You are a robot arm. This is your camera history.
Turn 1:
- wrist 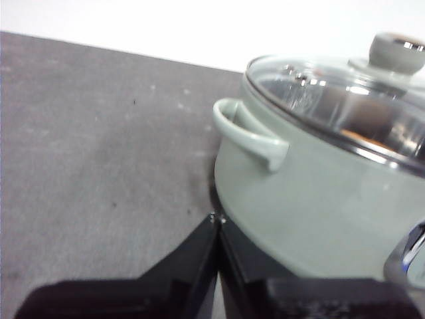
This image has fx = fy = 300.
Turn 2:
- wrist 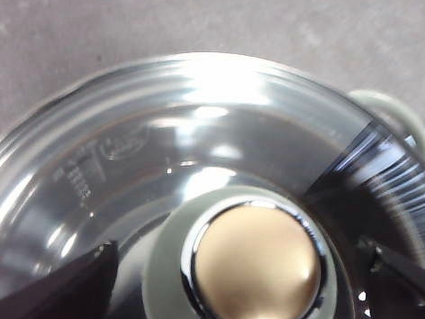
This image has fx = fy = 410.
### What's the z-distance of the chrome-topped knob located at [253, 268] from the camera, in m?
0.125 m

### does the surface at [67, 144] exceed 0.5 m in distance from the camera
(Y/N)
N

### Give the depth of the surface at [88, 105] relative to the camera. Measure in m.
0.206 m

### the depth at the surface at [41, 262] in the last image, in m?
0.207 m

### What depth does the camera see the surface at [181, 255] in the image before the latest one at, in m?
0.091 m

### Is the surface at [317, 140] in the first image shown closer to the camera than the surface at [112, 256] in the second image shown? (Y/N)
N

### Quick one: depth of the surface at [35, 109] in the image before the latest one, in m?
0.412 m

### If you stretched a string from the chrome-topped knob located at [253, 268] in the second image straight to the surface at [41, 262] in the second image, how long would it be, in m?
0.128 m

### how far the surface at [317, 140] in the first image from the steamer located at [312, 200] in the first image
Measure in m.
0.043 m

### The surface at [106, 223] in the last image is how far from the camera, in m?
0.231 m

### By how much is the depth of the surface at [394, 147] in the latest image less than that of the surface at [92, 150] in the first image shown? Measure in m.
0.145 m

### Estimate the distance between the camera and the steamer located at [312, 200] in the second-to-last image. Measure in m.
0.209 m

